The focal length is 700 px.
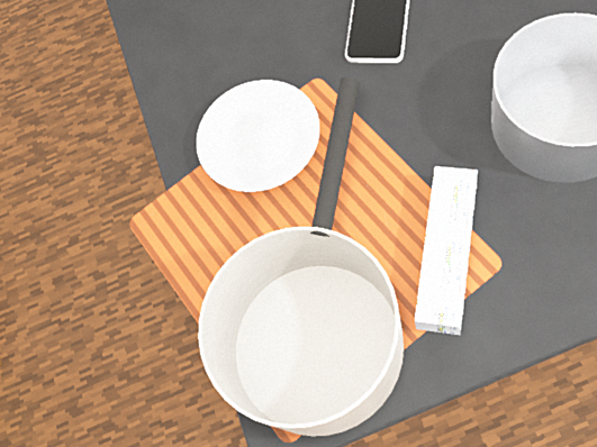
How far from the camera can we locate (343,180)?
0.860 m

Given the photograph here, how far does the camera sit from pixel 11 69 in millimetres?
2151

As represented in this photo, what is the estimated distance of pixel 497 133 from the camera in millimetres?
812

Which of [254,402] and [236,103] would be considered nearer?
[254,402]

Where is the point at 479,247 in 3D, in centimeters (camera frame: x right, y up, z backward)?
(20.7, -2.8, -79.3)

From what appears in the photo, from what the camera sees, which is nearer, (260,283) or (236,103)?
(260,283)

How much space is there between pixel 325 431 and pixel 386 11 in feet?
1.810

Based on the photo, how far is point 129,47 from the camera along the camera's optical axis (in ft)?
3.310

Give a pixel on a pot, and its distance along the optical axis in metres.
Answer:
(305, 317), 0.800 metres

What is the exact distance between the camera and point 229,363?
30.33 inches

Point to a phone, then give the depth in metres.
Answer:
(379,14), 0.933 metres

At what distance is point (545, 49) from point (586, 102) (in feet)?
0.264

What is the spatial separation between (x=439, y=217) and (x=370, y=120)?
7.00 inches

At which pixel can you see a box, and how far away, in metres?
(446,251), 0.759 metres

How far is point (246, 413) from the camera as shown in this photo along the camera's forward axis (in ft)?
2.168

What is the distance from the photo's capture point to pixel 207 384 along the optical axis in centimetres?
165.5

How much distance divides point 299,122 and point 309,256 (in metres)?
0.195

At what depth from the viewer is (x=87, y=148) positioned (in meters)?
1.981

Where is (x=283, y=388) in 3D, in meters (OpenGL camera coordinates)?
(-0.016, -0.182, -0.775)
